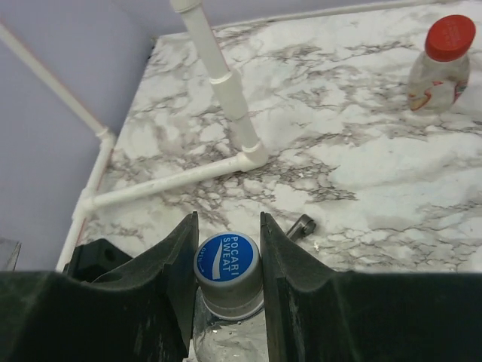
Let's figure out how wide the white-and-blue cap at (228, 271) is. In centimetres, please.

2.6 cm.

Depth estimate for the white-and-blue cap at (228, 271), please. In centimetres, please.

12.0 cm.

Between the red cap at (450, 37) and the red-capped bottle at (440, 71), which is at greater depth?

The red-capped bottle.

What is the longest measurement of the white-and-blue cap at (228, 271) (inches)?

1.5 in.

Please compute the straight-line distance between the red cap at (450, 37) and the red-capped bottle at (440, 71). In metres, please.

0.057 m.

